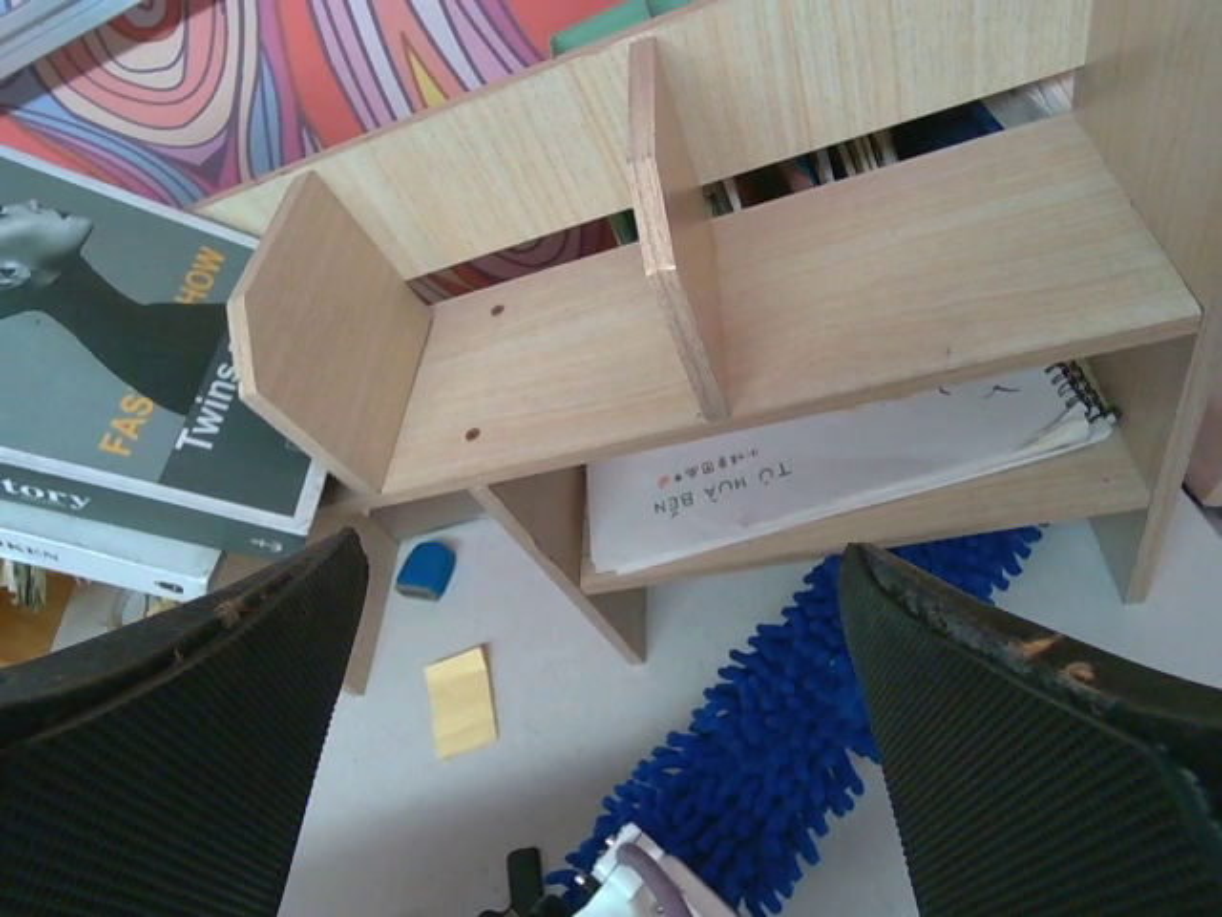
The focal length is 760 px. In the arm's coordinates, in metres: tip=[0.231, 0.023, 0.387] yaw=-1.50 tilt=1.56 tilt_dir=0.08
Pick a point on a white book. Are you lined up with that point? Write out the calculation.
White book: pixel (100, 553)
Spot straight below the gripper: (858, 894)
Gap right in the image ≈ -0.288 m
Gap up in the image ≈ 0.108 m
Image right, in the arm's axes = (cos(yaw), sin(yaw)) = (cos(-1.50), sin(-1.50)) = (0.071, -0.997)
Image up, in the arm's axes = (-sin(yaw), cos(yaw)) = (0.997, 0.071)
Move = gap right · image right + gap up · image up = -0.288 · (0.071, -0.997) + 0.108 · (0.997, 0.071) = (0.087, 0.295) m
Goal = tip + move = (0.231, 0.023) + (0.087, 0.295) = (0.318, 0.318) m
Length of the move = √(0.087² + 0.295²) = 0.308 m
Lined up (within 0.02 m)? 0.308 ≥ 0.02, so no
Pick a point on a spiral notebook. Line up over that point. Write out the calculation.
Spiral notebook: pixel (669, 505)
Spot straight below the gripper: (858, 894)
Gap right in the image ≈ -0.059 m
Gap up in the image ≈ 0.192 m
Image right, in the arm's axes = (cos(yaw), sin(yaw)) = (cos(-1.50), sin(-1.50)) = (0.071, -0.997)
Image up, in the arm's axes = (-sin(yaw), cos(yaw)) = (0.997, 0.071)
Move = gap right · image right + gap up · image up = -0.059 · (0.071, -0.997) + 0.192 · (0.997, 0.071) = (0.187, 0.072) m
Goal = tip + move = (0.231, 0.023) + (0.187, 0.072) = (0.418, 0.095) m
Length of the move = √(0.187² + 0.072²) = 0.200 m
Lined up to begin with (within 0.02 m)? 0.200 ≥ 0.02, so no
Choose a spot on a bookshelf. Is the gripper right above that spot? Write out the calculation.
Bookshelf: pixel (1041, 243)
Spot straight below the gripper: (858, 894)
Gap right in the image ≈ 0.149 m
Gap up in the image ≈ 0.202 m
Image right, in the arm's axes = (cos(yaw), sin(yaw)) = (cos(-1.50), sin(-1.50)) = (0.071, -0.997)
Image up, in the arm's axes = (-sin(yaw), cos(yaw)) = (0.997, 0.071)
Move = gap right · image right + gap up · image up = 0.149 · (0.071, -0.997) + 0.202 · (0.997, 0.071) = (0.212, -0.134) m
Goal = tip + move = (0.231, 0.023) + (0.212, -0.134) = (0.443, -0.111) m
Length of the move = √(0.212² + (-0.134)²) = 0.251 m
Lined up (within 0.02 m)? 0.251 ≥ 0.02, so no
